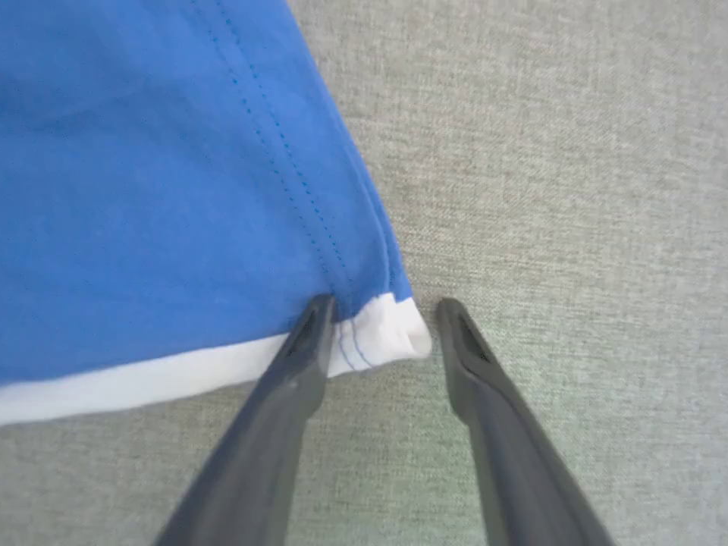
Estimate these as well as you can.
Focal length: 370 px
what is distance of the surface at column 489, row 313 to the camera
10.3 centimetres
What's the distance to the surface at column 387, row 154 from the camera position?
10.0 centimetres
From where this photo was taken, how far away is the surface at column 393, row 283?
9.9 centimetres
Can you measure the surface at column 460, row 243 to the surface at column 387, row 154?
3.1 centimetres
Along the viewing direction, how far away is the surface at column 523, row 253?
10.4 centimetres
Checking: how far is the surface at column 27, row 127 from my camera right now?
9.0 centimetres
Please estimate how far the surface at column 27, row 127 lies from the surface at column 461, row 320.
11.7 centimetres
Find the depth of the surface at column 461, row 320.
9.4 centimetres
